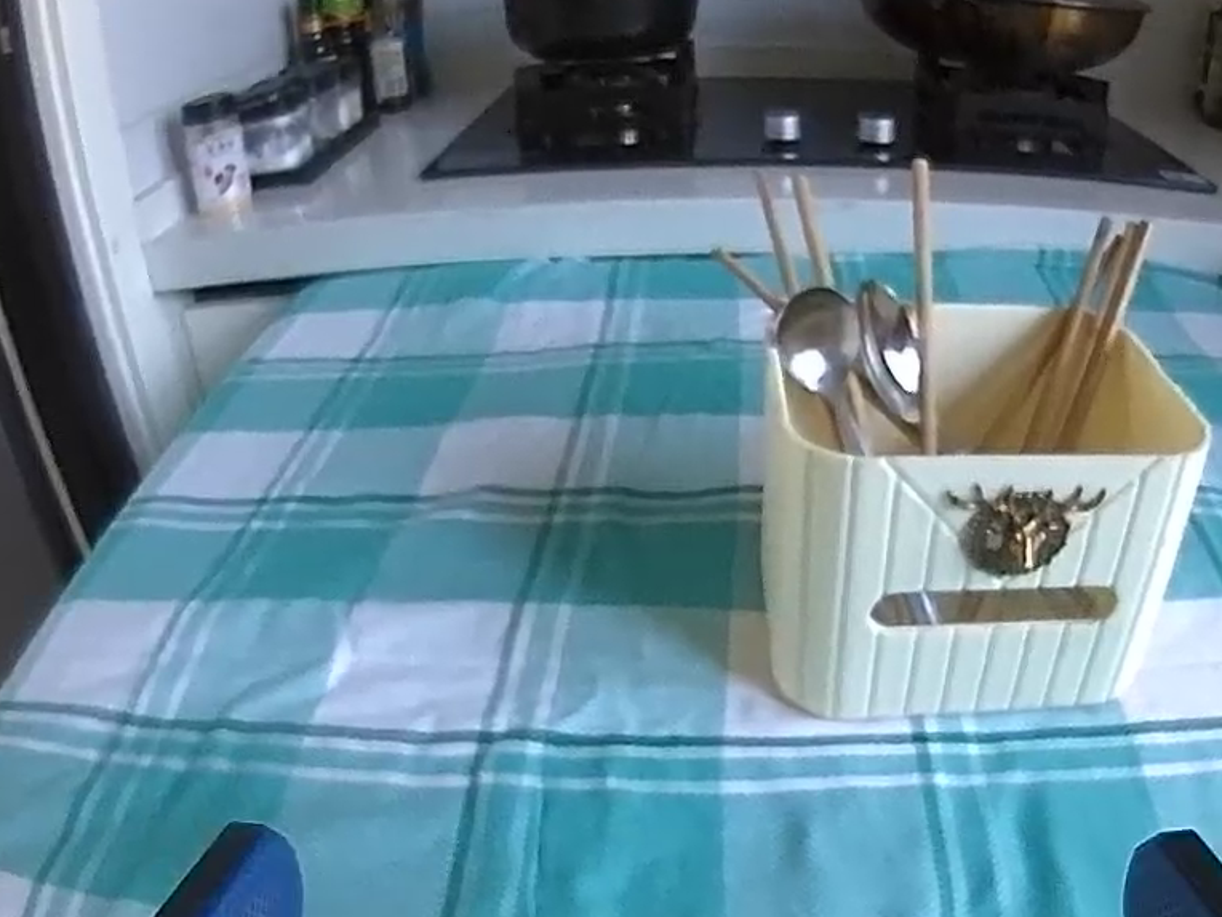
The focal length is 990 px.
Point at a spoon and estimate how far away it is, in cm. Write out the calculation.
Position in the image: (888, 343)
Edge pixels: (886, 286), (893, 419)
Span in the image = √((893 - 886)² + (419 - 286)²) = 133 px
True span ≈ 5.6 cm
Depth = focal length · true span / span in the image = 990 · 5.6 / 133 = 41.7 cm
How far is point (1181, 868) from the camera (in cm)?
9.6
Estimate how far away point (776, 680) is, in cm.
40.6
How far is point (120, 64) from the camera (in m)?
0.671
